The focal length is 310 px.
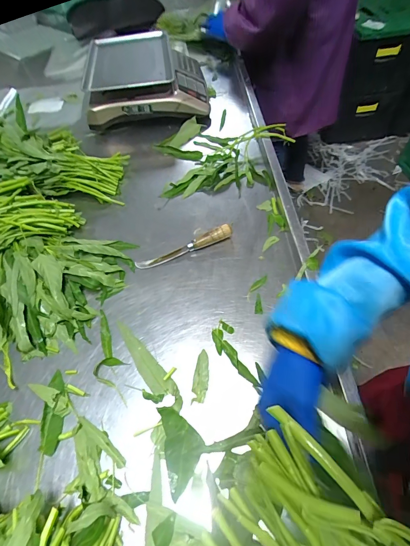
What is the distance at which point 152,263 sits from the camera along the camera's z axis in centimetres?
60.9

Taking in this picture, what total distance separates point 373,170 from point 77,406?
196.1cm

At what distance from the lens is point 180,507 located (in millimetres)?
398

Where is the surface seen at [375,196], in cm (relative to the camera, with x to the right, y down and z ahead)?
(93.3, -42.0, 168.9)

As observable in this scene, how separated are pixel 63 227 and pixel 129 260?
15.0 cm

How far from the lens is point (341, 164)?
185.8 centimetres

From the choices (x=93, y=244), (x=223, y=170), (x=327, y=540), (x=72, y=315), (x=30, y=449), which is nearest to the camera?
(x=327, y=540)

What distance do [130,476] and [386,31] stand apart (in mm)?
1936

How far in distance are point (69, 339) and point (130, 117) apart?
596 mm

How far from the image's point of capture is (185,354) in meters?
0.509

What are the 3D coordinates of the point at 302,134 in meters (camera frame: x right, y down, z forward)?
(0.403, -0.572, 1.276)

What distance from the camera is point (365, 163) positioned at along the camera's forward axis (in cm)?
186.2

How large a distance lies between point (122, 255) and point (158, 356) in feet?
0.729

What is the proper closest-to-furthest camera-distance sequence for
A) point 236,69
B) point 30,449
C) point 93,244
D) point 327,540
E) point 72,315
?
point 327,540 → point 30,449 → point 72,315 → point 93,244 → point 236,69

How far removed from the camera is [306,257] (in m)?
0.559

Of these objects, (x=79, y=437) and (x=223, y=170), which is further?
(x=223, y=170)

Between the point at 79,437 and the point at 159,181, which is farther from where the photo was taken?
the point at 159,181

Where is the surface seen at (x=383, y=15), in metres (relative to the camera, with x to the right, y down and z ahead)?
(0.823, -1.188, 1.427)

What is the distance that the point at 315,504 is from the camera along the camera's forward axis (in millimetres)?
230

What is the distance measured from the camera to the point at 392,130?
1.892 metres

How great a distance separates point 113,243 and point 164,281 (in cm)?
14.8

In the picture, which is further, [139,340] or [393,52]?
[393,52]

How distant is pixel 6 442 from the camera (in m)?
0.453
